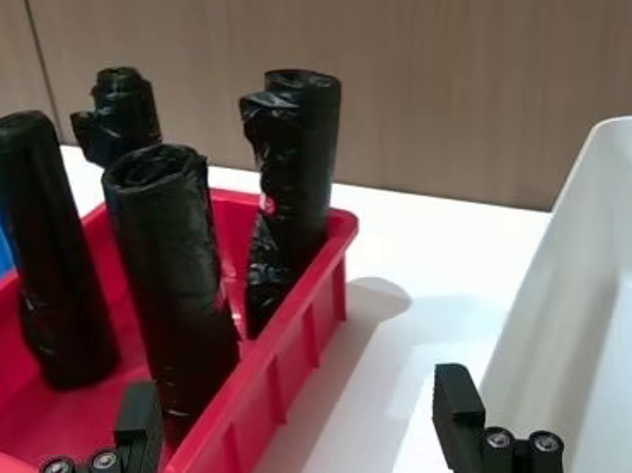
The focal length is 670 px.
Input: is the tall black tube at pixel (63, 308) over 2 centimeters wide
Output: Yep.
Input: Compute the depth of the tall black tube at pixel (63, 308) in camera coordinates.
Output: Approximately 37.2 centimeters.
